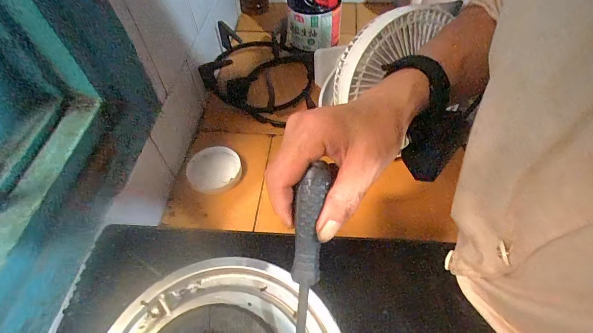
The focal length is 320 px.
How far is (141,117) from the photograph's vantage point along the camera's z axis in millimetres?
392

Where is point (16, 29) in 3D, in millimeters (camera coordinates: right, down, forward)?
(-232, -114, 268)

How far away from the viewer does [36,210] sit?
26.1 centimetres

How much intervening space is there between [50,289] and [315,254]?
23.0 cm

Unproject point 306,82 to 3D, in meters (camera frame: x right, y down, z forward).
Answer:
(0.018, -0.157, 0.599)

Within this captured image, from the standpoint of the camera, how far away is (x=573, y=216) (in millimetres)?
169

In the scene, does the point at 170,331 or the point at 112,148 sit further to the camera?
the point at 112,148

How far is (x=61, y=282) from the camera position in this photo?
0.279m

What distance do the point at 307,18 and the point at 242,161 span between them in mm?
308

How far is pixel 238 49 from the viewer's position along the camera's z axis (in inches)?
25.22

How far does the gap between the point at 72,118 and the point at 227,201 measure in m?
0.211

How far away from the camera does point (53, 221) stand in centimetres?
27.6

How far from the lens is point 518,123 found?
189mm

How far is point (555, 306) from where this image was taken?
0.188 meters

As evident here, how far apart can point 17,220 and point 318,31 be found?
1.812 feet

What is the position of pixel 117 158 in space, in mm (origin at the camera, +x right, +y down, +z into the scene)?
(-195, -9, 352)

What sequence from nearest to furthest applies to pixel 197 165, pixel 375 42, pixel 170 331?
pixel 170 331
pixel 375 42
pixel 197 165

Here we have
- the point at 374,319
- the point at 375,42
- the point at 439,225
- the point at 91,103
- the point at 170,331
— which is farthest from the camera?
the point at 439,225

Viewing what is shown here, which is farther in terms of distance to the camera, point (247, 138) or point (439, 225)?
point (247, 138)

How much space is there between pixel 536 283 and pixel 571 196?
61 millimetres

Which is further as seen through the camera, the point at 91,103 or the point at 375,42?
the point at 375,42

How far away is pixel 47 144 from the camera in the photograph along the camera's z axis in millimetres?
297

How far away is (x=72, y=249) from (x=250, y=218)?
0.206 m
